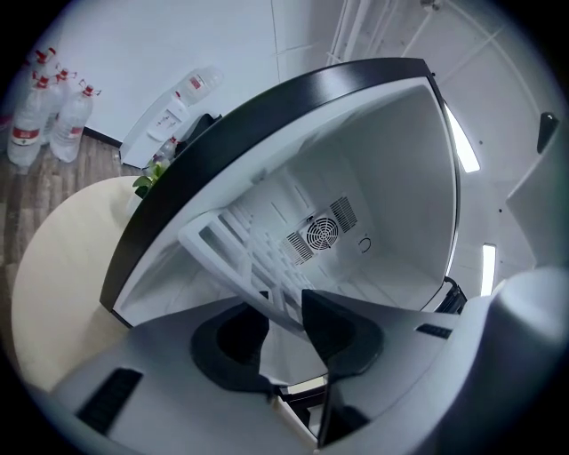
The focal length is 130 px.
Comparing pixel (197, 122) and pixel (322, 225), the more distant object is pixel (197, 122).
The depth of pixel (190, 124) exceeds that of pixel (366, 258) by 94.7 cm.
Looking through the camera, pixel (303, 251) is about 33.0 cm away.
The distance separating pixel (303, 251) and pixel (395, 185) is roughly 24.4 cm.
